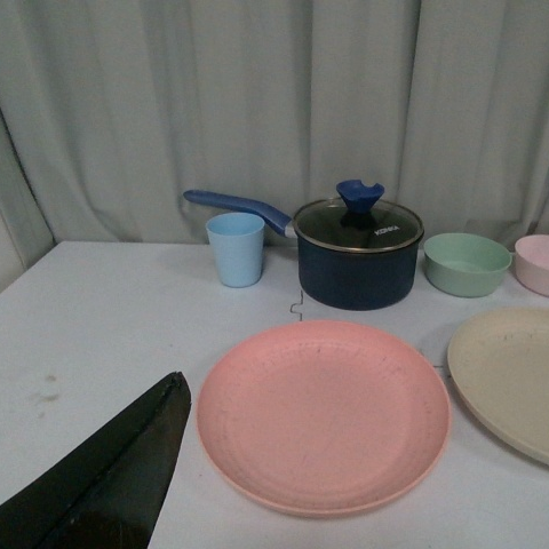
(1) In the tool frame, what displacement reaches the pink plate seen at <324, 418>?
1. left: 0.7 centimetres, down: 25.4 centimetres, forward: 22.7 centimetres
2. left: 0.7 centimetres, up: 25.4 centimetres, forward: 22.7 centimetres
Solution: 1.
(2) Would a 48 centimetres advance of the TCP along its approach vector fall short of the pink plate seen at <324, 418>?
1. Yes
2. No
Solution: 2.
